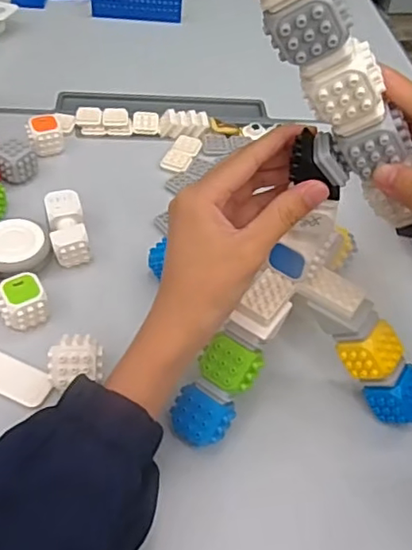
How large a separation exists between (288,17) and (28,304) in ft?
0.921

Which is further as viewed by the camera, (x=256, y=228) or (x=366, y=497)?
(x=366, y=497)

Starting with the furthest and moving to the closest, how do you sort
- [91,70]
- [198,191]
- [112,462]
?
[91,70] → [198,191] → [112,462]

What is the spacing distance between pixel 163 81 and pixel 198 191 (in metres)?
0.540

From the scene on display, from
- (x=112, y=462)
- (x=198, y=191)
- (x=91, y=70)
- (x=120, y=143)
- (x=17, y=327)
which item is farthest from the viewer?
(x=91, y=70)

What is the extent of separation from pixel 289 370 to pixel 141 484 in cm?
16.9

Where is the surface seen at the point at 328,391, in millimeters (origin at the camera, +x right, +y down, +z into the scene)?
(90, 85, 447)

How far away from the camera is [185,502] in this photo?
1.246 ft

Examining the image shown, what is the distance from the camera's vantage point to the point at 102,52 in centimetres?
80.2

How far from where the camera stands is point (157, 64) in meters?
0.823

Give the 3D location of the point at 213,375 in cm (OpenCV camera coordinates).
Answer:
(0.5, 6.4, 38.3)

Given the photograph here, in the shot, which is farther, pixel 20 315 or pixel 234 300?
pixel 20 315

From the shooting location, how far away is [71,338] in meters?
0.409

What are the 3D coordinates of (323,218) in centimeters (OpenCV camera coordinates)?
(7.0, -3.5, 35.5)

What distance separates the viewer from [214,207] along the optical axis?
334 millimetres

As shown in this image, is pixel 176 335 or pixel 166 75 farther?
pixel 166 75

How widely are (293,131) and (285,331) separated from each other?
18.6 cm

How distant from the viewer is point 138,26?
82.8 centimetres

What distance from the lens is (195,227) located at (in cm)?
33.0

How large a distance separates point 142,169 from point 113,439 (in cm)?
34.1

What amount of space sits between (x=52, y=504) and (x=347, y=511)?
19.8 cm

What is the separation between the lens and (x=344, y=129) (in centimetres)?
31.2

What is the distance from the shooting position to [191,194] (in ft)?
1.103
